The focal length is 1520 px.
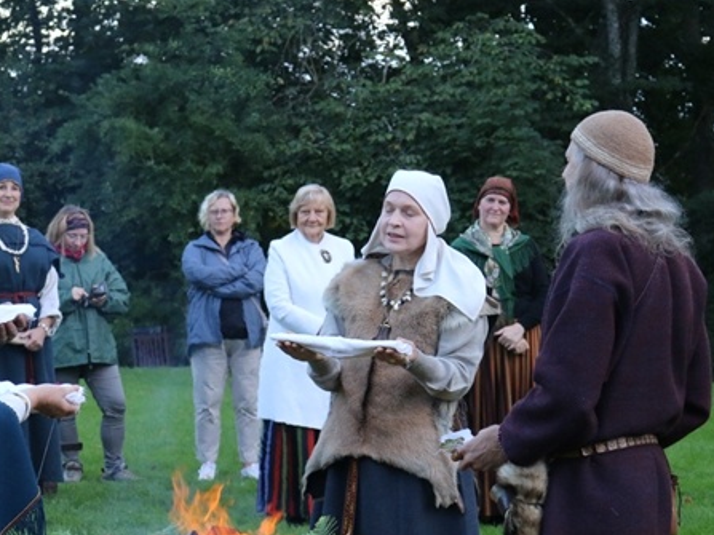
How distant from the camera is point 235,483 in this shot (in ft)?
35.0

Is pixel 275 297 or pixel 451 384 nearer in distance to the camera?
pixel 451 384

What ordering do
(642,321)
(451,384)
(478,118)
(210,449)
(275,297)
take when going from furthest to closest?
1. (478,118)
2. (210,449)
3. (275,297)
4. (451,384)
5. (642,321)

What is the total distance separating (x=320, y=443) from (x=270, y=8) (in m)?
18.1

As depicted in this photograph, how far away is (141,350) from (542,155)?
6956 mm

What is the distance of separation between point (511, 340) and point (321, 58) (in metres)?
15.0

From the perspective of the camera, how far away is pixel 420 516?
5.02m

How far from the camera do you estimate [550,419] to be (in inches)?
155

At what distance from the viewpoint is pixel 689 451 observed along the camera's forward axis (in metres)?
12.8

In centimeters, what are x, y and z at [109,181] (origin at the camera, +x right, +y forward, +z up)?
(-380, 2327, 132)

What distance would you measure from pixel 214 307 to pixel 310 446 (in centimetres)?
204

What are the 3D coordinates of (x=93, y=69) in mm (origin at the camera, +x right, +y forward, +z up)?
(-4040, 23302, 3035)

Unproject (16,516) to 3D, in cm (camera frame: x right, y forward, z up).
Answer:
(-91, 401, -66)

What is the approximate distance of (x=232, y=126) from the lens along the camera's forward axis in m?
22.5

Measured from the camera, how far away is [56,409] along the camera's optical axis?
4.27m

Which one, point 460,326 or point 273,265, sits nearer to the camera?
point 460,326

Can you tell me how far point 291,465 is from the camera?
910 centimetres

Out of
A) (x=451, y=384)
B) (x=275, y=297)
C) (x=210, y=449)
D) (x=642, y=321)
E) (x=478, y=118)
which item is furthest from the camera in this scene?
(x=478, y=118)

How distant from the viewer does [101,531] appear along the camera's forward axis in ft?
27.3

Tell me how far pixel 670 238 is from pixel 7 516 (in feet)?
6.30

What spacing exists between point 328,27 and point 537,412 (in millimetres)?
19955

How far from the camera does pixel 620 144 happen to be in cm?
416

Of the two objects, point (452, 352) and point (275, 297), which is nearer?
point (452, 352)
